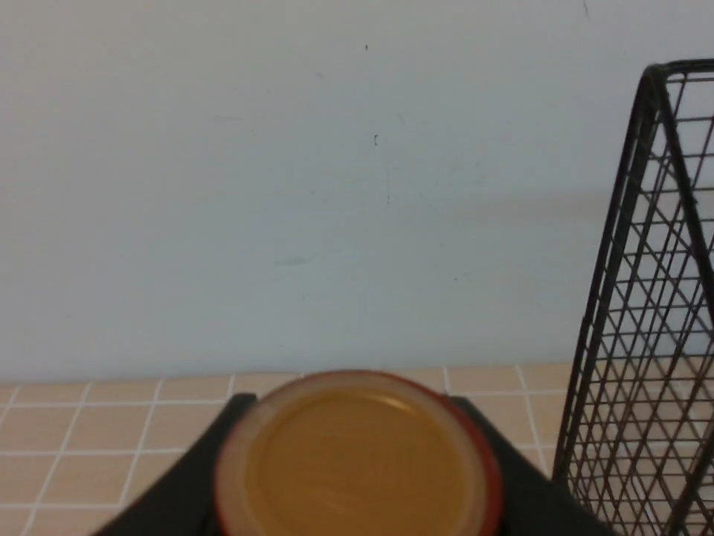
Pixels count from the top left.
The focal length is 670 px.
Say whether the surface at column 2, row 107 sits closer to the lens than the surface at column 85, row 284 does. (Y/N) Answer: Y
Could you estimate how far the surface at column 505, row 301 is from the camera? [inches] Answer: 16.8 inches
distance from camera to the surface at column 57, row 138? [inches] Answer: 14.1 inches
Find the distance between the surface at column 64, row 180 and the camera. [inches] Answer: 14.7 inches
What is the Euclidean distance between the surface at column 505, row 301 and the surface at column 57, row 138? [inches] Answer: 11.0 inches
Let me know the depth of the surface at column 210, row 145. [inches] Answer: 14.2 inches
